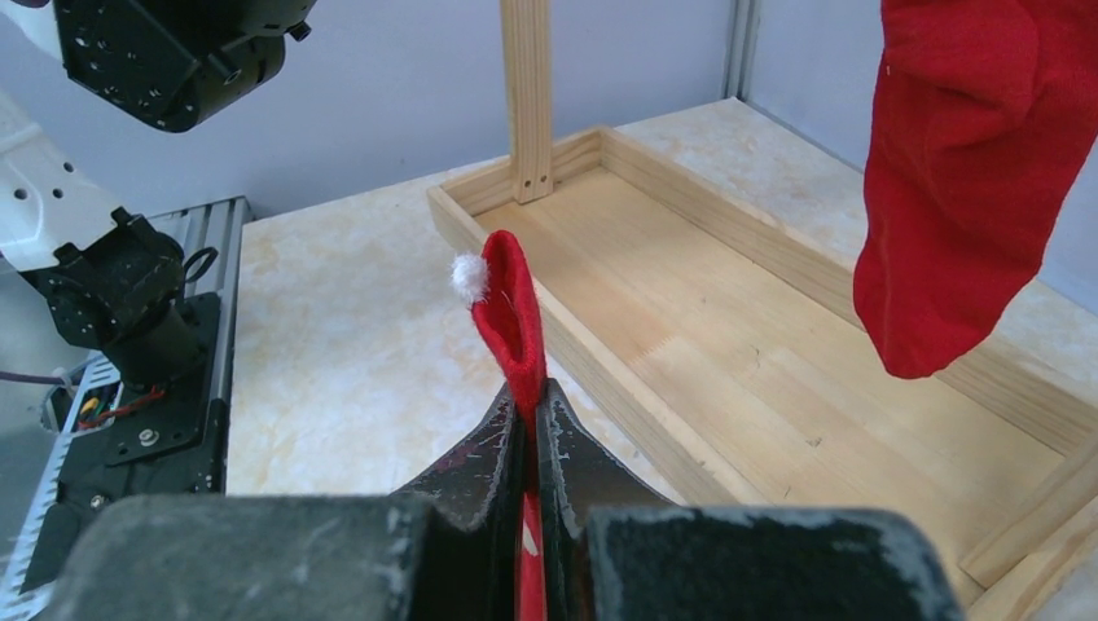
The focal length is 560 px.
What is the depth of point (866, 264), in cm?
25.1
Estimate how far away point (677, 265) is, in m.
0.548
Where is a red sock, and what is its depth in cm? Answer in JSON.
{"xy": [985, 100], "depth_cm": 16.6}
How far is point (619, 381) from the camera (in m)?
0.389
